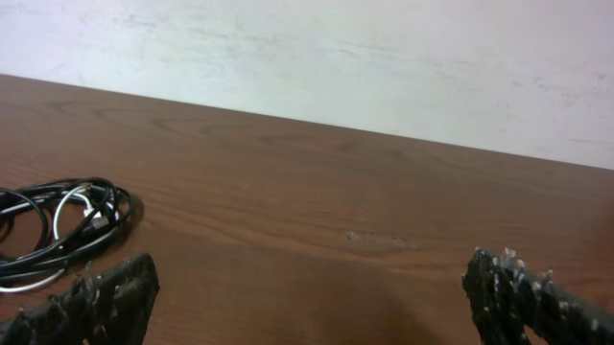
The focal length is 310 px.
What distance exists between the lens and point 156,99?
2.054ft

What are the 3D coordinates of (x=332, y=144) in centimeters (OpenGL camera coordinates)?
(4.9, 4.6, -54.1)

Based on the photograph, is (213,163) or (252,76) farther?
(252,76)

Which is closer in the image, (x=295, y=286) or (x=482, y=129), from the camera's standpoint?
(x=295, y=286)

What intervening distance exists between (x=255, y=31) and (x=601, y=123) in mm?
633

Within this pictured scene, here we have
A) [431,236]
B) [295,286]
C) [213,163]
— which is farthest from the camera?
[213,163]

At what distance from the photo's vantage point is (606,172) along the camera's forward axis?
1.860 feet

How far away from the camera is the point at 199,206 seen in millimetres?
366

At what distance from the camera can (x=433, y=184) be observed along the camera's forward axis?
465mm

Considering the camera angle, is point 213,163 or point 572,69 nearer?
point 213,163

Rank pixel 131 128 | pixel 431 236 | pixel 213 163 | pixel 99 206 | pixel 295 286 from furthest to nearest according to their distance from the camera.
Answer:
1. pixel 131 128
2. pixel 213 163
3. pixel 431 236
4. pixel 99 206
5. pixel 295 286

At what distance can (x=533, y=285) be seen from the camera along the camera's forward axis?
69 millimetres

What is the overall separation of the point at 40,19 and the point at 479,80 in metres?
0.828

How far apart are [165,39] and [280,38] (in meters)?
0.221

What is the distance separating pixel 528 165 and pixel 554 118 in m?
0.096

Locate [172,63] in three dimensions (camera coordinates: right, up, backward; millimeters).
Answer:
(-257, 209, -604)

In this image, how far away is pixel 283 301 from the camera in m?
0.274

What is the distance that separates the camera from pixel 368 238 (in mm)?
353

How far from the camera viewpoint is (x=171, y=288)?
27.2 centimetres

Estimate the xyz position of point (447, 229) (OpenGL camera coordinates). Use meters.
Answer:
(0.176, -0.072, -0.381)

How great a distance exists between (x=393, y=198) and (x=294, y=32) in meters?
0.335

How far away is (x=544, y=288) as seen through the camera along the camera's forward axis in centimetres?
6.7

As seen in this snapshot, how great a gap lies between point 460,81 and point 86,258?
59.4cm
